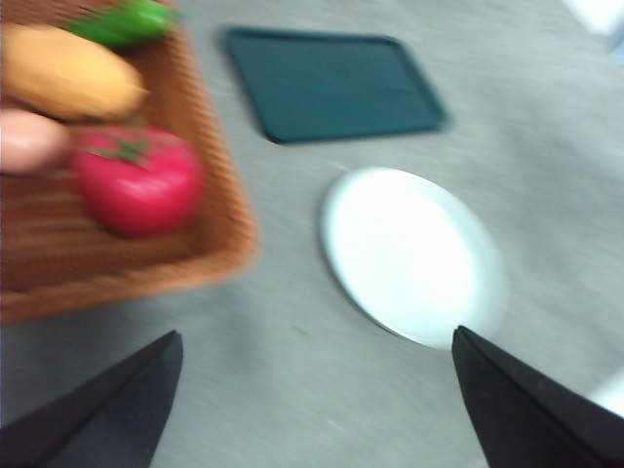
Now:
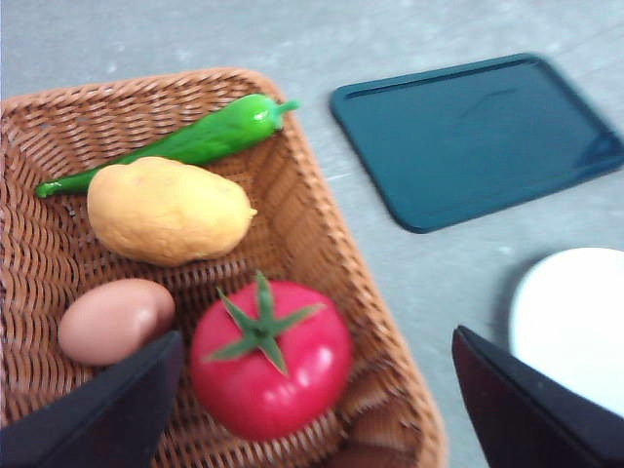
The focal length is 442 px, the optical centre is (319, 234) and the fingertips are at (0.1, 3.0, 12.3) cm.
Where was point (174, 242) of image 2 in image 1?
[71, 93]
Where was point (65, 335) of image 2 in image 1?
out of view
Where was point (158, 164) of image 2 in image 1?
[66, 35]
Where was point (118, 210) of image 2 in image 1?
[29, 60]
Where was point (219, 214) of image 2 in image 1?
[111, 82]
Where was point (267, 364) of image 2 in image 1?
[136, 167]
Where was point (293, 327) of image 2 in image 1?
[159, 151]
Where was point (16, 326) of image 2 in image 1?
out of view
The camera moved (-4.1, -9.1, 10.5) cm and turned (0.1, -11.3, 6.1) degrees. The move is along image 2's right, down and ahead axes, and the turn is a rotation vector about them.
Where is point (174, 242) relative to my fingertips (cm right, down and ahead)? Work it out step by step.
Same point in image 1: (71, 93)
Lens distortion: small
With the camera's turn undone = (71, 93) rotated by (-0.1, 11.3, -6.1) degrees = (163, 126)
Disparity in y = 126 − 242 = -116 px
Pixels from centre = 126 − 234 = -108 px
Depth = (focal length × move down − pixels from centre × move ahead) ÷ disparity = (442 × (-9.1) − (-108) × 10.5) ÷ (-116) = (-4022.2 − (-1134)) ÷ (-116) = -2888.2 ÷ (-116) = 24.9 cm
Right of the camera = (x − centre x) × depth ÷ focal length = (174 − 319) × 24.9 ÷ 442 = -8.2 cm
Down from the camera = (y − centre y) × depth ÷ focal length = (242 − 234) × 24.9 ÷ 442 = 0.5 cm
From the fingertips = (right, down, depth) − fingertips = (-8.2, 0.5, 24.9) − (0.1, 3.0, 12.3) = (-8.3, -2.5, 12.6) cm
Between the fingers? no
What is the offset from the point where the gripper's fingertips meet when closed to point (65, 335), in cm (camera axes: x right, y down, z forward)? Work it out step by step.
Same point in image 1: out of view, so can't triangulate
Depth ≈ 22.9 cm
Right of the camera ≈ -13.0 cm
Down from the camera ≈ 5.2 cm
From the fingertips = (right, down, depth) − fingertips = (-13.0, 5.2, 22.9) − (0.1, 3.0, 12.3) = (-13.1, 2.2, 10.6) cm
Between the fingers? no
